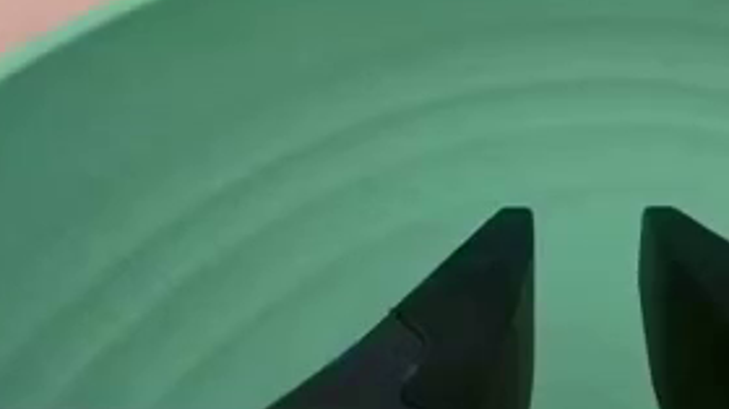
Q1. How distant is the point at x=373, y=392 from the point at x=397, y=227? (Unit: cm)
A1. approx. 6.6 centimetres

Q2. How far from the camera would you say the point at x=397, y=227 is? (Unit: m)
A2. approx. 0.128 metres

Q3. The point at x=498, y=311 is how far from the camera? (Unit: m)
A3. approx. 0.076 metres

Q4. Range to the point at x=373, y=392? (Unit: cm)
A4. approx. 6.4 centimetres

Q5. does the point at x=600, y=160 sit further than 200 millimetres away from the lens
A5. no

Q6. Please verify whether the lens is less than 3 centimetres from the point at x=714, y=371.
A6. no

